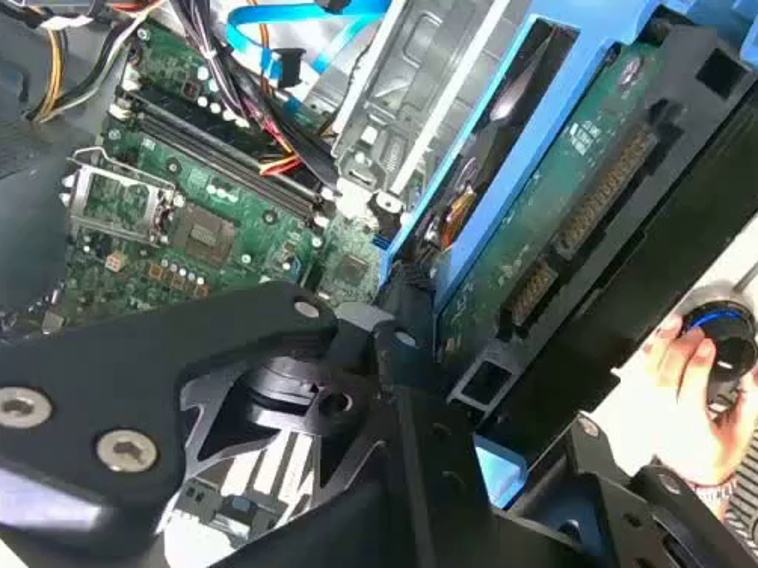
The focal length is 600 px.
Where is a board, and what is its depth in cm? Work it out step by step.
Position in the image: (570, 165)
Endpoints: (451, 369), (657, 49)
Size in pixels = √((657 - 451)² + (369 - 49)²) = 381 px
Actual size ≈ 6.8 cm
Depth = focal length · actual size / size in pixels = 600 · 6.8 / 381 = 10.7 cm
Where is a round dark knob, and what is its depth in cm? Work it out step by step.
Position in the image: (727, 324)
Endpoints: (707, 304), (743, 372)
Size in pixels = √((743 - 707)² + (372 - 304)²) = 77 px
Actual size ≈ 6.0 cm
Depth = focal length · actual size / size in pixels = 600 · 6.0 / 77 = 46.8 cm
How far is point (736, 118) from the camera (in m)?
0.092
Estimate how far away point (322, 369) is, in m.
0.107
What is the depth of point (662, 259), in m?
0.104
